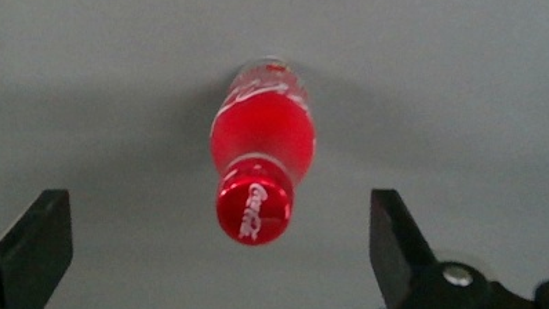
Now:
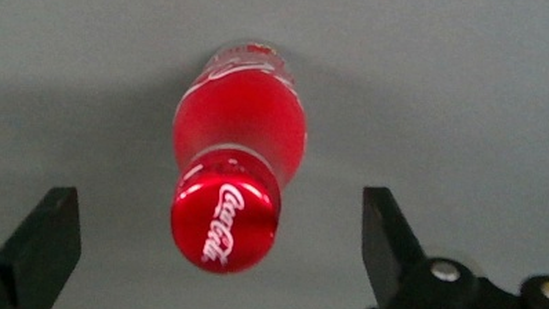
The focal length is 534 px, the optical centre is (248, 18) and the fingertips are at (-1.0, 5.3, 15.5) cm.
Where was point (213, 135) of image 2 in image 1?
[243, 147]
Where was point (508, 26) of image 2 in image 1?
[490, 35]
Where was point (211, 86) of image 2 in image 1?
[239, 106]
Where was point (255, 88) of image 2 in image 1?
[273, 108]
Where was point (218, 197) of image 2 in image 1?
[248, 192]
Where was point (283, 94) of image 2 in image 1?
[295, 111]
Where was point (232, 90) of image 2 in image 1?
[255, 110]
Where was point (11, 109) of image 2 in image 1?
[71, 124]
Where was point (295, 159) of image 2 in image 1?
[306, 161]
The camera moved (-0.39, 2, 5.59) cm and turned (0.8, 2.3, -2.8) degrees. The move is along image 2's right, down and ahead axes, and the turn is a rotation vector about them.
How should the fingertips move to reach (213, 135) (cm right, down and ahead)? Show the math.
Match in image 1: (243, 147)
Lens distortion: small
Corrected for the turn = (243, 147) rotated by (-0.8, -2.3, 2.8) degrees = (215, 154)
Disparity in y = 154 - 135 = 19 px
Pixels from centre = 154 - 18 = 136 px
Depth = (focal length × move down - pixels from centre × move ahead) / disparity = (534 × 2 - 136 × 5.59) / 19 = (1068 - 760.24) / 19 = 307.76 / 19 = 16.2 cm
Right of the camera = (x - centre x) × depth / focal length = (213 - 248) × 16.2 / 534 = -1.1 cm
Down from the camera = (y - centre y) × depth / focal length = (135 - 18) × 16.2 / 534 = 3.5 cm
From the fingertips = (right, down, depth) - fingertips = (-1.1, 3.5, 16.2) - (-1.0, 5.3, 15.5) = (-0.1, -1.8, 0.7) cm
Would the fingertips close on that exact spot? maybe
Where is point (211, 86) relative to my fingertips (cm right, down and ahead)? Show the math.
Match in image 1: (239, 106)
Lens distortion: small
Corrected for the turn = (239, 106) rotated by (-0.8, -2.3, 2.8) degrees = (213, 113)
Disparity in y = 113 - 86 = 27 px
Pixels from centre = 113 - 18 = 95 px
Depth = (focal length × move down - pixels from centre × move ahead) / disparity = (534 × 2 - 95 × 5.59) / 27 = (1068 - 531.05) / 27 = 536.95 / 27 = 19.9 cm
Right of the camera = (x - centre x) × depth / focal length = (211 - 248) × 19.9 / 534 = -1.4 cm
Down from the camera = (y - centre y) × depth / focal length = (86 - 18) × 19.9 / 534 = 2.5 cm
From the fingertips = (right, down, depth) - fingertips = (-1.4, 2.5, 19.9) - (-1.0, 5.3, 15.5) = (-0.4, -2.8, 4.4) cm
Would the fingertips close on that exact spot? no
